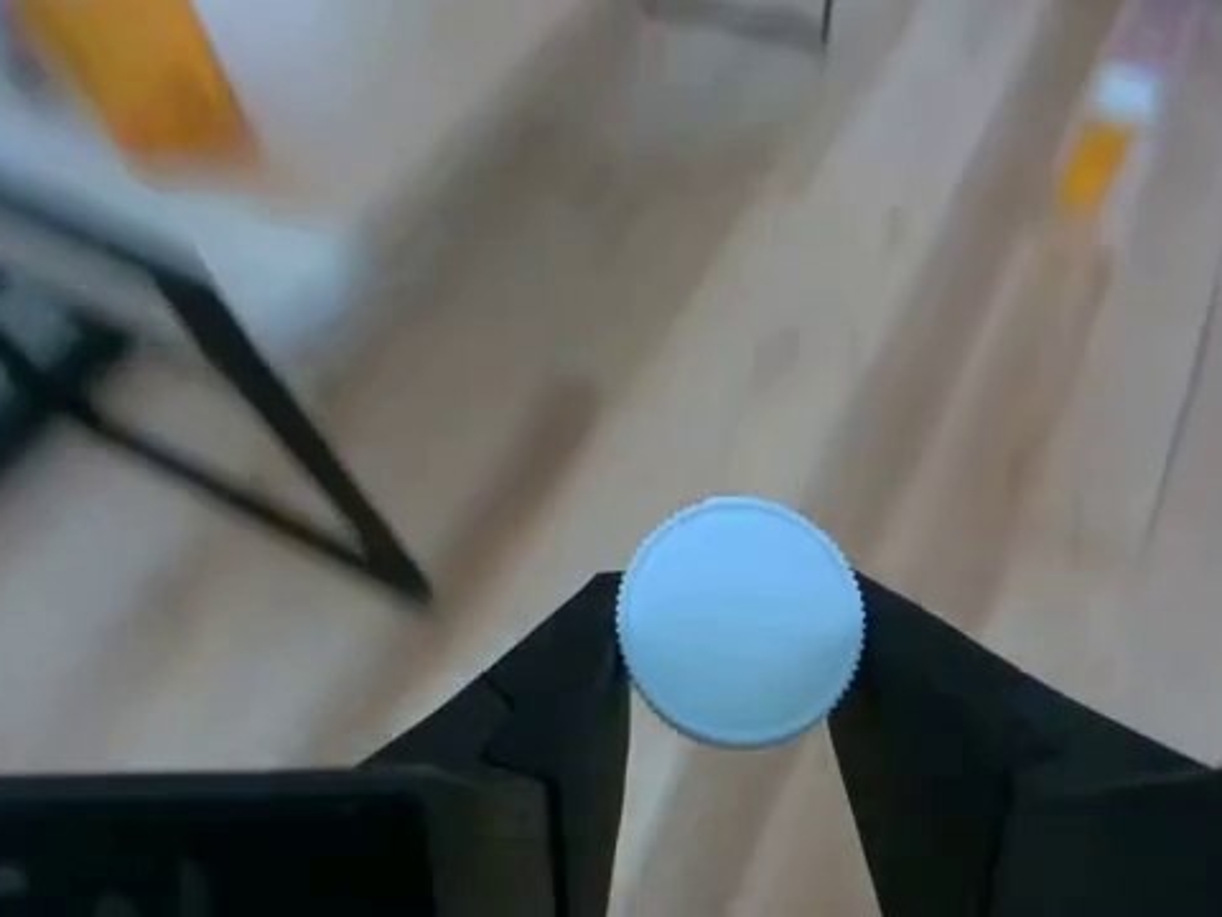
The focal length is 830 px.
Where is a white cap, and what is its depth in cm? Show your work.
Location: (742, 599)
Opposite edges: (652, 534), (828, 710)
Span in the image = sqrt((828 - 652)^2 + (710 - 534)^2) = 249 px
True span: about 2.5 cm
Depth = focal length * true span / span in the image = 830 * 2.5 / 249 = 8.3 cm
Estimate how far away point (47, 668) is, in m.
0.322
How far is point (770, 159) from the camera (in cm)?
44.7
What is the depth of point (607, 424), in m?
0.365
